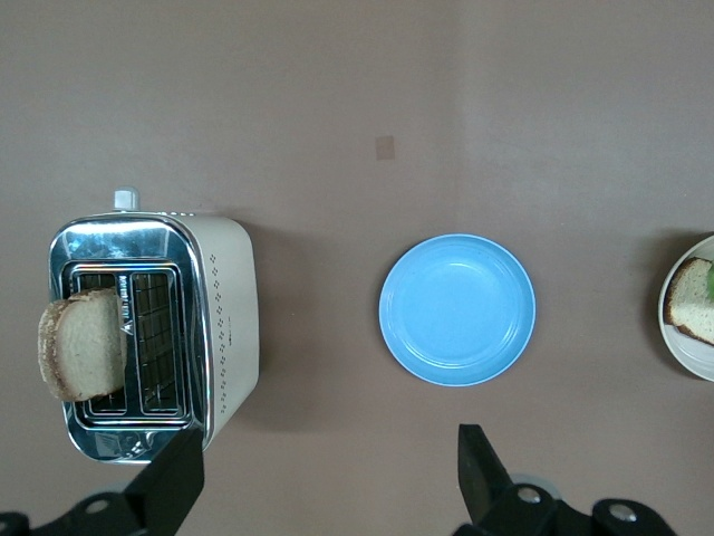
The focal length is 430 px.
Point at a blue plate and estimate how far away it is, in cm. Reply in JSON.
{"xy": [457, 302], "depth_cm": 56.5}
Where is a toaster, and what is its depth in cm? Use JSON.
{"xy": [180, 268], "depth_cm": 40.1}
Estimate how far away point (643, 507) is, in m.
0.096
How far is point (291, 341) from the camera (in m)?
0.588
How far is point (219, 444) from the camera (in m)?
0.610
